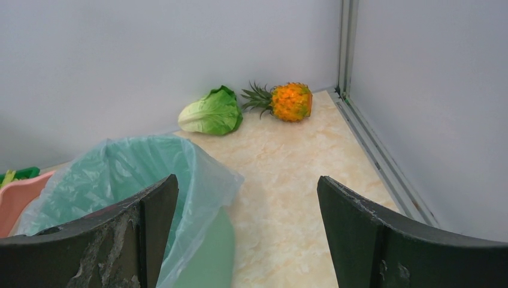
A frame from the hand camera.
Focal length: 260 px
- As the camera sees it, how much left or right, up or down, and forward or back does the lettuce at [210, 116] need to travel to get to the teal bag-lined bin at [127, 163]?
- Left 0.083 m, then down 0.106 m, then back 0.287 m
- Toward the pineapple at [286, 101], does the teal bag-lined bin at [127, 163] need to move up or down in the image?
- Up
- How does the teal bag-lined bin at [127, 163] compare with the pineapple at [286, 101] in distance from the camera? Answer closer or farther.
- Closer
